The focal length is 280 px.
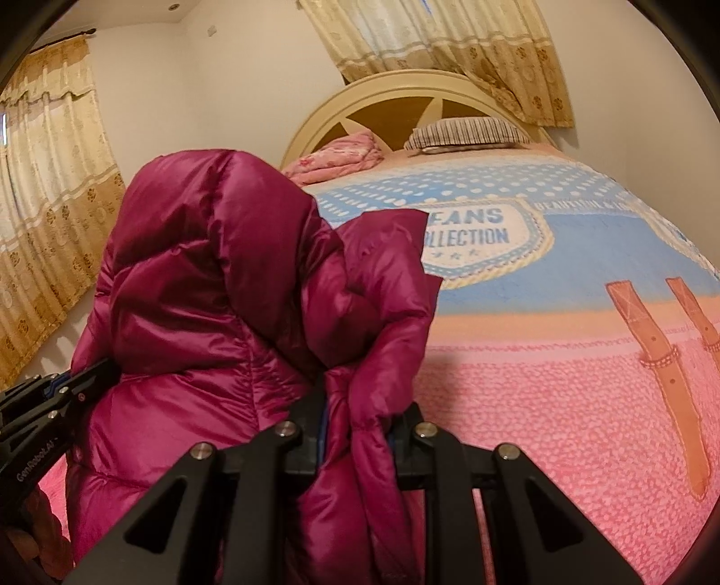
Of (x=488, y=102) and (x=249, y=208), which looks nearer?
(x=249, y=208)

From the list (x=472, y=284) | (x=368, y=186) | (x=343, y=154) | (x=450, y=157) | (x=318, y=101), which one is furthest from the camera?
(x=318, y=101)

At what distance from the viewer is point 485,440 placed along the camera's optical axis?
163 mm

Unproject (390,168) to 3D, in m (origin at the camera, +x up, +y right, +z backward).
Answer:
(0.603, 0.170, -1.091)

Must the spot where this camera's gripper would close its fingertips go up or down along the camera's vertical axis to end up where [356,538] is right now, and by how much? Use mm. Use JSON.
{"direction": "down", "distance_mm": 31}

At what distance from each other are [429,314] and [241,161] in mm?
101

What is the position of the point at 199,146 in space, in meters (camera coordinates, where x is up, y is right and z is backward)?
(1.322, -1.252, -1.735)

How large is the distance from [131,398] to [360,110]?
1861 millimetres

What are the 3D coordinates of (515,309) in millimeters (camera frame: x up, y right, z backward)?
(-3, 175, -257)

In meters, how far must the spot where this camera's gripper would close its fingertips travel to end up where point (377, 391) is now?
0.05

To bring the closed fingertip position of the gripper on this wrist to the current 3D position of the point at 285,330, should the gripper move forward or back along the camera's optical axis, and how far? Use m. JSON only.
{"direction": "back", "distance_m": 0.019}

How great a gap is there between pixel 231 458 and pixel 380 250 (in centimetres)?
9.8

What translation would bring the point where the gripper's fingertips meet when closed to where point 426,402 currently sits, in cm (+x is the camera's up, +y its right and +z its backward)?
(-4.0, 5.9, -7.7)

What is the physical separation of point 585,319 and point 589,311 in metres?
0.01

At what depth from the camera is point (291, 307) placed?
109mm

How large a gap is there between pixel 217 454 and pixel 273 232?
79mm

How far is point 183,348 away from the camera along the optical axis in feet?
0.34

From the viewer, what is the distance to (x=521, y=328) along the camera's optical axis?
235 mm

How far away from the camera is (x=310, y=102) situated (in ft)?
4.97

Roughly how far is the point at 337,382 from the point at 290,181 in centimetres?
8.7

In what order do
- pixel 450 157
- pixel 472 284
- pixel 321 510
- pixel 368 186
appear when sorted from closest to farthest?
pixel 321 510 → pixel 472 284 → pixel 368 186 → pixel 450 157

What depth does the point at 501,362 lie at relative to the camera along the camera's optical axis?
0.701 ft

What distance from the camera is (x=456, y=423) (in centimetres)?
18.2

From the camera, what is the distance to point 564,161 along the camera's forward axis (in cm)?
70.3

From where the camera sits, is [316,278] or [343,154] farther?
[343,154]

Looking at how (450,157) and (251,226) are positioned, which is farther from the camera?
(450,157)

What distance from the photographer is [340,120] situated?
4.945 feet
